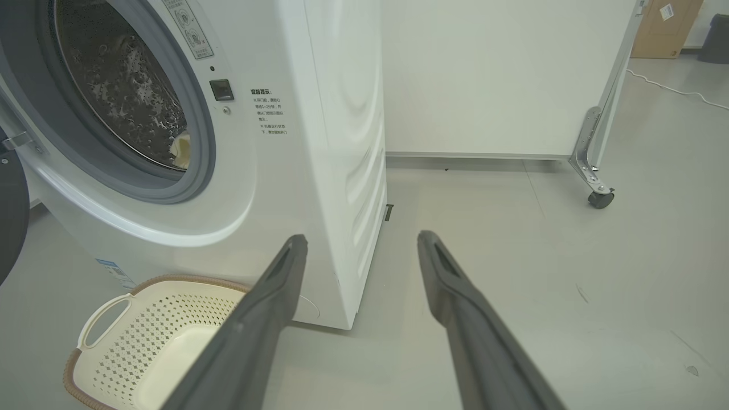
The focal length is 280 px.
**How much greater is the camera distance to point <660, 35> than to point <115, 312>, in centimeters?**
138.0

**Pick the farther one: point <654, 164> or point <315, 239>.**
point <654, 164>

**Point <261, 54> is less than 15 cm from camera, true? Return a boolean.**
False

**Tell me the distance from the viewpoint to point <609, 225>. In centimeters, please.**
74.6

